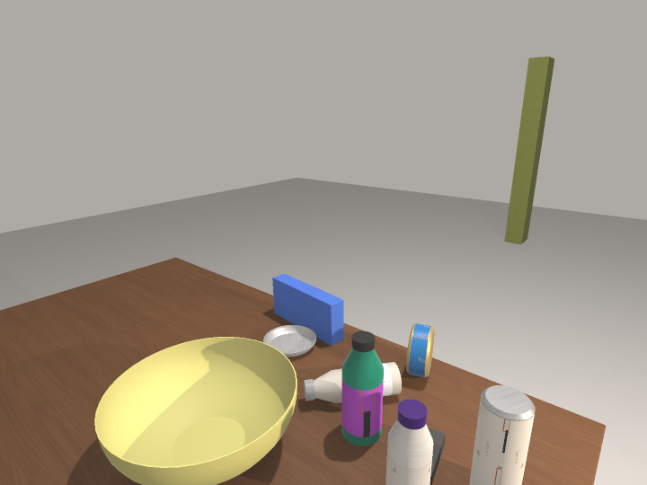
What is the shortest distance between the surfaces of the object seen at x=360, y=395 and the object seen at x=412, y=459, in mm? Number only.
66

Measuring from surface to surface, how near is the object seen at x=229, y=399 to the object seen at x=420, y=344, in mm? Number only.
197

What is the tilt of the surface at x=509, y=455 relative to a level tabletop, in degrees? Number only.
90

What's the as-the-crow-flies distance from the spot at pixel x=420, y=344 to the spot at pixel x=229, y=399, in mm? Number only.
310

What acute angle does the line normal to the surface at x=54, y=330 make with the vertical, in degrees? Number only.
0

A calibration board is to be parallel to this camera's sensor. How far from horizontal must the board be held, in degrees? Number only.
72

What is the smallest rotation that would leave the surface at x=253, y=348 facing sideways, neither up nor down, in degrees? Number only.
6

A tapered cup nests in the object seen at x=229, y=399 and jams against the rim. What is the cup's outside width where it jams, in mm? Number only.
242

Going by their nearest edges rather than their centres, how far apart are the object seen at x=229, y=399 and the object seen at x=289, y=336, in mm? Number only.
98

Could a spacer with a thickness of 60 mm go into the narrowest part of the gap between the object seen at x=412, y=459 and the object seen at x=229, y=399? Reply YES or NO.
YES

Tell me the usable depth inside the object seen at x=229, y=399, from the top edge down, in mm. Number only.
89

